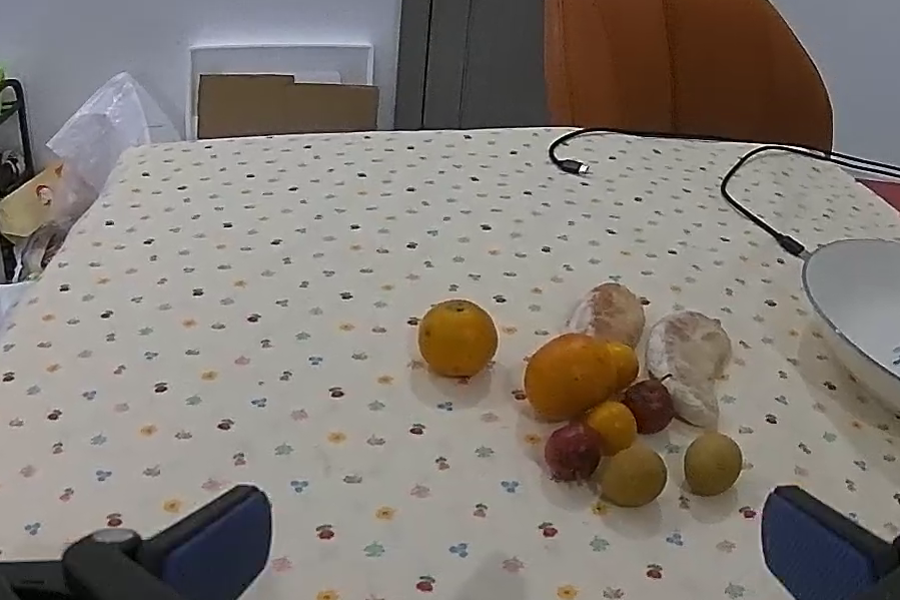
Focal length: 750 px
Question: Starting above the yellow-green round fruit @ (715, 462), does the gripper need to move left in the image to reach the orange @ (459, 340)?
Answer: yes

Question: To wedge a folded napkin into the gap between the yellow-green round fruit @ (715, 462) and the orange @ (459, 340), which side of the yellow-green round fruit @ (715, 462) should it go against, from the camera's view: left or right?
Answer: left

